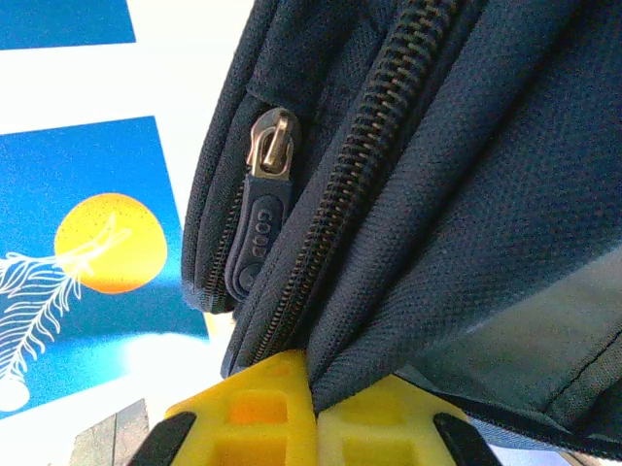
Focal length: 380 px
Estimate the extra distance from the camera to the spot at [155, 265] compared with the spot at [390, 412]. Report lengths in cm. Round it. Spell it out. Fifty-seven centimetres.
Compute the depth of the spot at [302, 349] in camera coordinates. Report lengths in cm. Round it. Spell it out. Eight centimetres.
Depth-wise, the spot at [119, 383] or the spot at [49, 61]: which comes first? The spot at [49, 61].
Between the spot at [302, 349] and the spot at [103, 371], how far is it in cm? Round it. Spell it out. Sixty-seven centimetres.
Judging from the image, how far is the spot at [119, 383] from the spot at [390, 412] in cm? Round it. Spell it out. Seventy centimetres.
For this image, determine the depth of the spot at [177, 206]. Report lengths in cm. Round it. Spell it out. Sixty-four centimetres.
